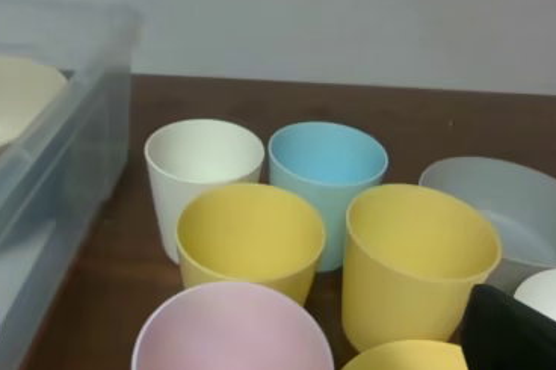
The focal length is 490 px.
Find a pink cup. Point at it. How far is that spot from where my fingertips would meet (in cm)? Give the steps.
Where the fingertips would meet: at (219, 321), depth ≈ 9.5 cm
Pink cup: at (233, 355), depth ≈ 23.0 cm
Ahead = object depth − fingertip depth = 23.0 − 9.5 = 13.5 cm
Right of the fingertips ≈ 0.6 cm
Down from the fingertips ≈ 6.6 cm
Distance = √(ahead² + right² + down²) = √(13.5² + 0.6² + 6.6²) = 15.0 cm
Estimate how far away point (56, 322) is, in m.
0.30
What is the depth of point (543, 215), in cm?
36.6
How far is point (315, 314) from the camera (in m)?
0.31
